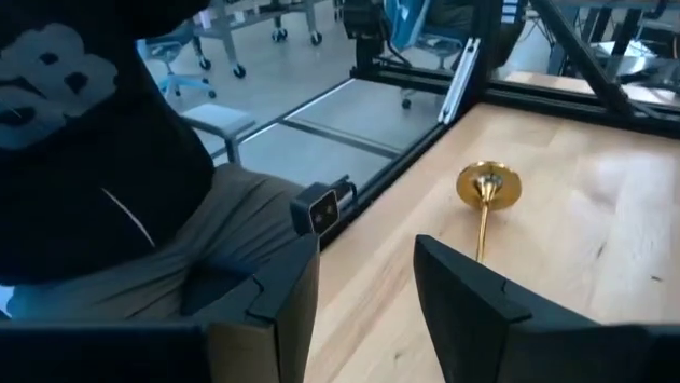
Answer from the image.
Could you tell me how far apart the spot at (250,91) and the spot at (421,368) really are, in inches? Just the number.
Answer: 118.5
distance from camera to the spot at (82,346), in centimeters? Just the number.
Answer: 3.4
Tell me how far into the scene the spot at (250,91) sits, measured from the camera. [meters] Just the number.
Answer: 2.984
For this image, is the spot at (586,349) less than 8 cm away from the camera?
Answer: yep
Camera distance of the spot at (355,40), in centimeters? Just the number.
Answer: 72.8
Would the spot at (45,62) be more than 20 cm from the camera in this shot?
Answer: yep
